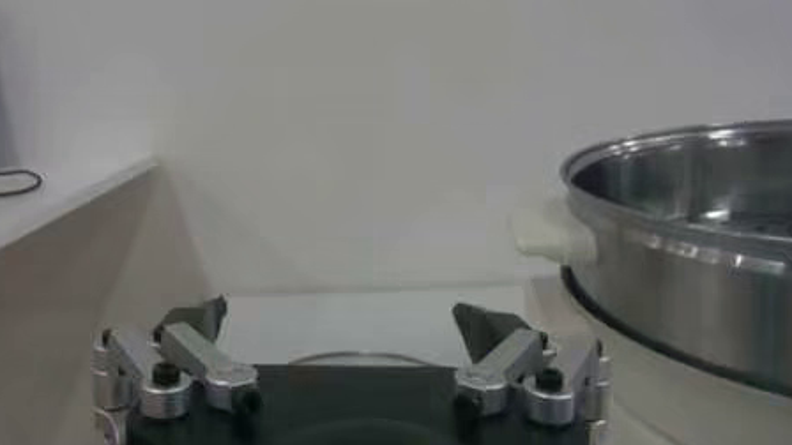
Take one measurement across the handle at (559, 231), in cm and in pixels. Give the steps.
Real size ≈ 4.6 cm
Edges: (513, 231), (589, 231)
Size in the image = 589 - 513 = 76 px
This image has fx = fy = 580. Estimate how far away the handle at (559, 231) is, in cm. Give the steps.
Depth = focal length × real size / size in the image = 580 × 4.6 / 76 = 35.1 cm
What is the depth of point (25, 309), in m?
0.887
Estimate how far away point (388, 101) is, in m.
0.710
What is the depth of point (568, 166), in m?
0.431
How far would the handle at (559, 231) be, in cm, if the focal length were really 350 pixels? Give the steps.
Depth = focal length × real size / size in the image = 350 × 4.6 / 76 = 21.2 cm
